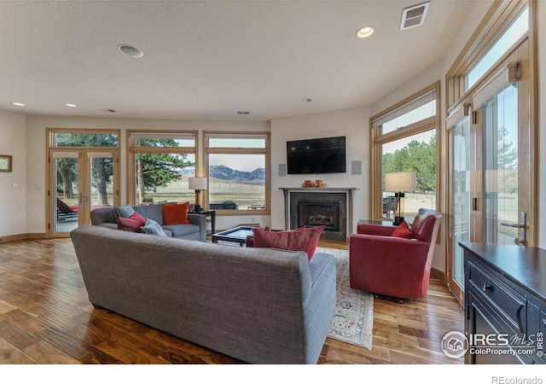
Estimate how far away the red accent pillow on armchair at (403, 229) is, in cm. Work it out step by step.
Edge pixels: (392, 233), (411, 233)
Actual size ~ 20.4 cm
Size in the image = 411 - 392 = 19 px
Focal length ~ 230 px
Depth = focal length * actual size / size in the image = 230 * 20.4 / 19 = 246.9 cm
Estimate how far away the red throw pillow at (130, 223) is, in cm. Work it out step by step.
Edge pixels: (117, 222), (146, 222)
Actual size ~ 33.3 cm
Size in the image = 146 - 117 = 29 px
Depth = focal length * actual size / size in the image = 230 * 33.3 / 29 = 264.1 cm
